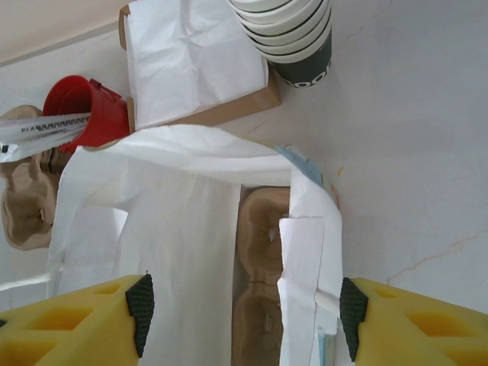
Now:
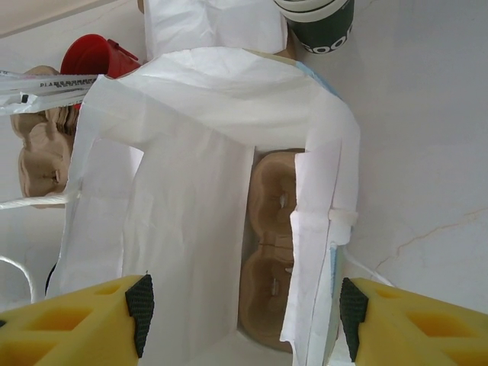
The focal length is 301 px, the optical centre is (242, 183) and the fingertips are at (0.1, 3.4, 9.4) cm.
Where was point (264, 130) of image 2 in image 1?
[249, 174]
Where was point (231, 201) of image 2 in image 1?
[219, 242]
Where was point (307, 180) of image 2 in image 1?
[292, 250]
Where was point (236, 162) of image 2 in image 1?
[223, 202]
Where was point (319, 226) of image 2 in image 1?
[306, 305]
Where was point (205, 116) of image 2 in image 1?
[189, 167]
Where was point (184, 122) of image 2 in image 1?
[167, 174]
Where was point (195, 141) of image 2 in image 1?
[180, 189]
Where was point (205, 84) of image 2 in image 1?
[186, 152]
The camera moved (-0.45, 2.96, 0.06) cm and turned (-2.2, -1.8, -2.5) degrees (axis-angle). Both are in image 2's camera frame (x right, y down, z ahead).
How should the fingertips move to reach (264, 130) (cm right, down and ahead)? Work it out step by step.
Same point in image 1: (249, 174)
Lens distortion: small
Corrected for the turn = (249, 174) rotated by (2.2, 1.8, 2.5) degrees = (259, 163)
Shift in y = 163 - 130 = 33 px
Pixels from centre = 163 - 183 = -20 px
Depth = (focal length × move down - pixels from centre × move ahead) / shift = (301 × 2.96 - (-20) × 0.06) / 33 = (890.96 - (-1.2)) / 33 = 892.16 / 33 = 27.0 cm
Right of the camera = (x - centre x) × depth / focal length = (264 - 242) × 27.0 / 301 = 2.0 cm
Down from the camera = (y - centre y) × depth / focal length = (130 - 183) × 27.0 / 301 = -4.8 cm
From the fingertips = (right, down, depth) - fingertips = (2.0, -4.8, 27.0) - (0.1, 3.4, 9.4) = (1.9, -8.2, 17.6) cm
If I closed now, would that point be between the fingertips? no
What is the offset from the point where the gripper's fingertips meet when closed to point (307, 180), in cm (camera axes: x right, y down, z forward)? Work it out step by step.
Same point in image 1: (292, 250)
Lens distortion: small
Corrected for the turn = (292, 250) rotated by (2.2, 1.8, 2.5) degrees = (299, 241)
Shift in y = 241 - 180 = 61 px
Pixels from centre = 241 - 183 = 58 px
Depth = (focal length × move down - pixels from centre × move ahead) / shift = (301 × 2.96 - 58 × 0.06) / 61 = (890.96 - 3.48) / 61 = 887.48 / 61 = 14.5 cm
Right of the camera = (x - centre x) × depth / focal length = (307 - 242) × 14.5 / 301 = 3.1 cm
Down from the camera = (y - centre y) × depth / focal length = (180 - 183) × 14.5 / 301 = -0.1 cm
From the fingertips = (right, down, depth) - fingertips = (3.1, -0.1, 14.5) - (0.1, 3.4, 9.4) = (3.0, -3.5, 5.1) cm
If I closed now, would that point be between the fingertips? no
